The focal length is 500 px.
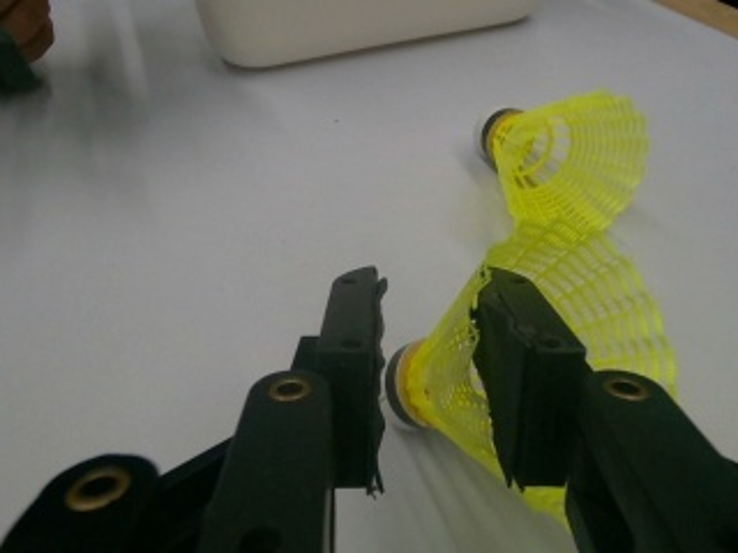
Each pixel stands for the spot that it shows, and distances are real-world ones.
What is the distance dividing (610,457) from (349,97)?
277 millimetres

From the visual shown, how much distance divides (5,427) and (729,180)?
32.1 centimetres

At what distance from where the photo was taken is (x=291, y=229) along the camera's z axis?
0.745 feet

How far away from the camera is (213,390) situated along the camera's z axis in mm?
174

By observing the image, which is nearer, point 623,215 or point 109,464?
point 109,464

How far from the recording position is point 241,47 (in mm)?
312

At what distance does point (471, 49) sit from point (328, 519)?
349 millimetres

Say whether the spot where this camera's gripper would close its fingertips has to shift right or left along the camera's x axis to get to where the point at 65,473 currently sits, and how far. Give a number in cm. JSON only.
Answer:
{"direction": "left", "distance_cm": 4.9}

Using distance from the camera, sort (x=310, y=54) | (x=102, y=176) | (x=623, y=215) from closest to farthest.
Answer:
1. (x=623, y=215)
2. (x=102, y=176)
3. (x=310, y=54)

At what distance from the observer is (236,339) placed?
0.188 m

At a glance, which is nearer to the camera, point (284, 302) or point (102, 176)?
point (284, 302)

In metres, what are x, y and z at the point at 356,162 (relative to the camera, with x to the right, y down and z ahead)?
(-0.006, -0.059, 0.259)

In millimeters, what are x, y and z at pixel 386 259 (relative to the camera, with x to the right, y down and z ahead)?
(8, -7, 212)

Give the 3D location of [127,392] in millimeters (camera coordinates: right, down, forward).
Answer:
(-83, 40, 175)

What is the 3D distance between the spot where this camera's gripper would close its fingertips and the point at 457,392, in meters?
0.024

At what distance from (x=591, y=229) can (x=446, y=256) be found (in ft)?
0.213

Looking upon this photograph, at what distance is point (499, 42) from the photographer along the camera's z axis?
0.348 meters

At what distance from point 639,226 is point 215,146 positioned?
0.217 m

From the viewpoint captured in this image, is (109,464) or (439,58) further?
(439,58)

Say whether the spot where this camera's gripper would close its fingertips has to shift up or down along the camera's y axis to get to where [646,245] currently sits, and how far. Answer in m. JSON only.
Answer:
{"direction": "up", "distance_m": 0.022}

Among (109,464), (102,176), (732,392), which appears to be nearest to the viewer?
(109,464)

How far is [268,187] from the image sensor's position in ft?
0.814

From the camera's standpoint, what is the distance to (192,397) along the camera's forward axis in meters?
0.173

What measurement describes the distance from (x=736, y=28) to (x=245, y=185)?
16.03 inches

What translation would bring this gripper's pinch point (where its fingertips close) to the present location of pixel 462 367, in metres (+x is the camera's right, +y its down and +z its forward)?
(0.010, 0.013, 0.007)

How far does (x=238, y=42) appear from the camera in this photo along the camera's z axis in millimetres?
310

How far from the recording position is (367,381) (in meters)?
0.077
